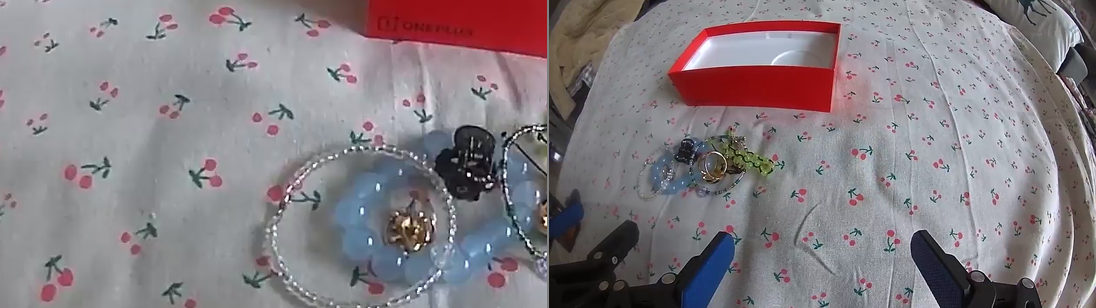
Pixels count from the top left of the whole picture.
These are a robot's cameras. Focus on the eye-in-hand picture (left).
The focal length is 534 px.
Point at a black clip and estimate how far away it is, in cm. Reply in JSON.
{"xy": [463, 171], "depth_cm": 17.7}
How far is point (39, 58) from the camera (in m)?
0.218
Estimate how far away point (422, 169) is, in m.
0.187
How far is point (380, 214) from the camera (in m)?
0.182
